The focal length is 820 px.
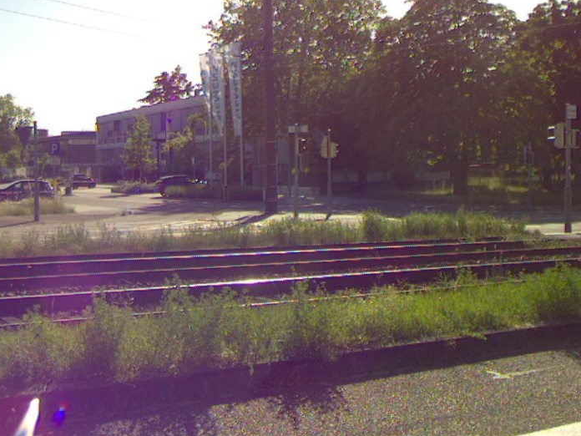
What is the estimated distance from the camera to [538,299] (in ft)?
27.0

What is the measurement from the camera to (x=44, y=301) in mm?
8740

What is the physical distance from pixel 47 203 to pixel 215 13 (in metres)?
35.8

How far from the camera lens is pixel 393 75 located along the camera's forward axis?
160 ft

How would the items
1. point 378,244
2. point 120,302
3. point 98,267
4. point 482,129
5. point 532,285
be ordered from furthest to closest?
1. point 482,129
2. point 378,244
3. point 98,267
4. point 120,302
5. point 532,285

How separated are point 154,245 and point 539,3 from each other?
133 feet

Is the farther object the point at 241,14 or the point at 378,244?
the point at 241,14

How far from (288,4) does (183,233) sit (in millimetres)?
48415

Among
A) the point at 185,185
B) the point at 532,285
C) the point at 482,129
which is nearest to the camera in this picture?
the point at 532,285

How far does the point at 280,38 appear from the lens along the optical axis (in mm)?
60042

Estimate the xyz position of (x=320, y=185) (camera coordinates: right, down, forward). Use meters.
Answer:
(1.79, -2.20, 56.83)

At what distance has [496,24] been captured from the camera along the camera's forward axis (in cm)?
4884

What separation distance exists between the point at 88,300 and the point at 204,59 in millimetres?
50703

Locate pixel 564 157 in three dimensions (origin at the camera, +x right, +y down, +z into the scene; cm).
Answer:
(1844, -411, 6059)

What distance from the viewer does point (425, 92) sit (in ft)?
153

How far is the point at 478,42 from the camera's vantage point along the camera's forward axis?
48.4 meters

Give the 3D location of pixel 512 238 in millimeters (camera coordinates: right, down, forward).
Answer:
(4744, 394, 19241)

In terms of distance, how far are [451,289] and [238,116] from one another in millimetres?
53986

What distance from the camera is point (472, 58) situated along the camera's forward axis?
47.5 m

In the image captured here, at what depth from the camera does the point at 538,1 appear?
49746mm

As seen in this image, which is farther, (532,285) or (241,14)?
(241,14)

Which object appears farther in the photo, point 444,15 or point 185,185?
point 185,185

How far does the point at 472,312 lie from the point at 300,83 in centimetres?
5926
